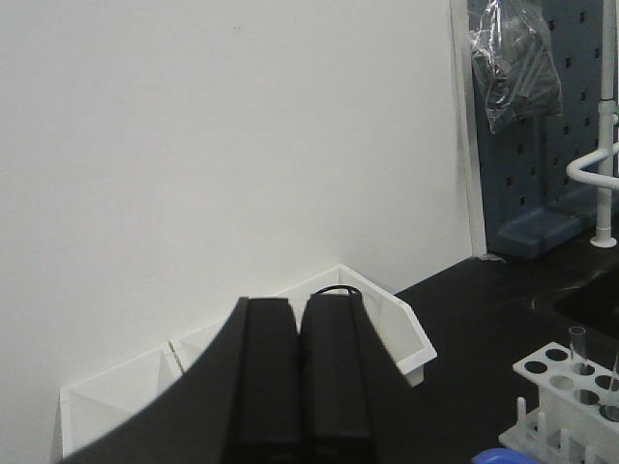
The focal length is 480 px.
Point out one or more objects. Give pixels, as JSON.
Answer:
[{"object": "slimmer clear tube", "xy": [579, 346]}]

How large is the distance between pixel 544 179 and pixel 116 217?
0.847 meters

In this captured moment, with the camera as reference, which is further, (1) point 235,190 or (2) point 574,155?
(2) point 574,155

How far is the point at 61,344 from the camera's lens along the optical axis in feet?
2.150

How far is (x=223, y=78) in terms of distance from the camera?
0.676 meters

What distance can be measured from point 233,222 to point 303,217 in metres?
0.123

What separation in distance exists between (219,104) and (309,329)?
2.019 feet

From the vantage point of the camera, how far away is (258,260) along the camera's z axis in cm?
76.9

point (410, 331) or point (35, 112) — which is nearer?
point (35, 112)

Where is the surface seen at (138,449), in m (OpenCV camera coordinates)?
(-0.021, 0.032, 0.065)

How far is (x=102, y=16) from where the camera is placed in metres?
0.588

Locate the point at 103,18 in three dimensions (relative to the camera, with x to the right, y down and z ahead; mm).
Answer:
(-238, -238, 590)

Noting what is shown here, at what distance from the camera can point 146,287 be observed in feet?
2.273

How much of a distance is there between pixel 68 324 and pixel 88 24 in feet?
1.292

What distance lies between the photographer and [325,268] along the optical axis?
32.94 inches

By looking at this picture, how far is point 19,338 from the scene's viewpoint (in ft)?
2.062

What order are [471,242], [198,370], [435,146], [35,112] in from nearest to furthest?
[198,370], [35,112], [435,146], [471,242]

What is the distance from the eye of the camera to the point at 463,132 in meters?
0.905
